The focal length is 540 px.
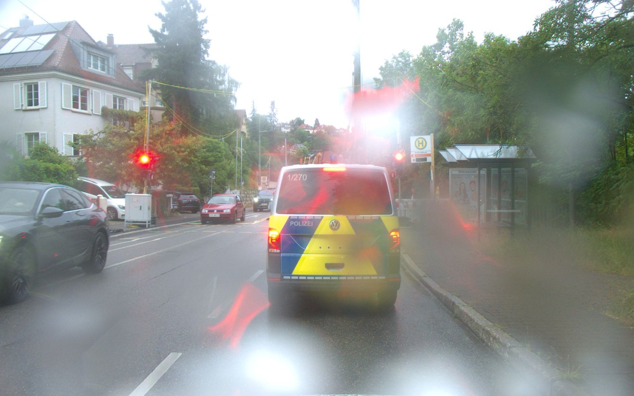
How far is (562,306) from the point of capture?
6.81 meters

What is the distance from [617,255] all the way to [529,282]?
3210mm

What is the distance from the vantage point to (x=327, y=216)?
6989mm

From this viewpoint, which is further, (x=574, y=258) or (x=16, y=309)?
(x=574, y=258)

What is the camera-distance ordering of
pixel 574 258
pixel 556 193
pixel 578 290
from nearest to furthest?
pixel 578 290 < pixel 574 258 < pixel 556 193

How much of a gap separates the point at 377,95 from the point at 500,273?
46.5 metres

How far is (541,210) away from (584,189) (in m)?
4.76

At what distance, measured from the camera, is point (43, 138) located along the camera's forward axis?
3395 centimetres

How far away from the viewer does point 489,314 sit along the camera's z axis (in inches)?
256

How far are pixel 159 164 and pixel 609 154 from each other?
2090 centimetres

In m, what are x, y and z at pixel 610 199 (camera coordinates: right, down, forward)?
(9.30, 0.05, 16.99)

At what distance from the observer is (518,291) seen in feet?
26.5

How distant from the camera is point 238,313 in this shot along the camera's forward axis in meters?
6.99

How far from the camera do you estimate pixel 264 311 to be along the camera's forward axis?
691 cm

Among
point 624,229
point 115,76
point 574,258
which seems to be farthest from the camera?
point 115,76

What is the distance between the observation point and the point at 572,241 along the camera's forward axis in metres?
12.7

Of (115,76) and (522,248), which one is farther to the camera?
(115,76)

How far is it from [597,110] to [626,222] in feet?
15.4

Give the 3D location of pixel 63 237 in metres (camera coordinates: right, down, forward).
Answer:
(-4.07, 0.60, 8.69)

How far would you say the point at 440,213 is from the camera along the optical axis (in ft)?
75.9

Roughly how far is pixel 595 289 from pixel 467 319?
115 inches

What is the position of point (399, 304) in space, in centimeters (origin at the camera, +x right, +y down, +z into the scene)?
(116, 143, 758)
